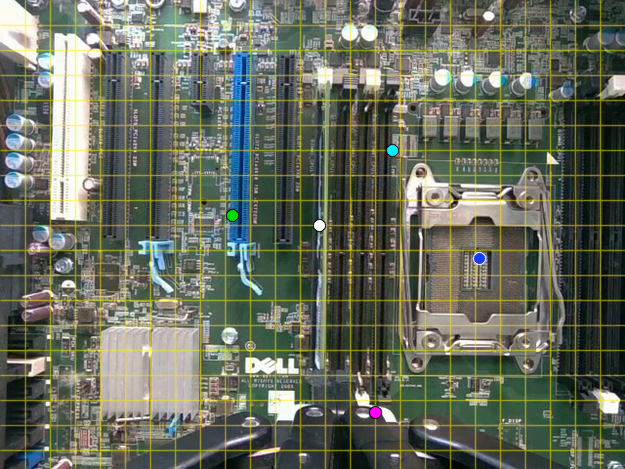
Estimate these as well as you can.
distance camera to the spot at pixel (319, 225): 18.6cm
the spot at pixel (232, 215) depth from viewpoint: 18.4cm
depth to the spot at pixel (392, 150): 19.2cm
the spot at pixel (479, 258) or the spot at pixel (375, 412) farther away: the spot at pixel (479, 258)
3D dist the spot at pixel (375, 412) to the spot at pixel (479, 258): 11.7cm
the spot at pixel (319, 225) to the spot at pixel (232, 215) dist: 4.2cm
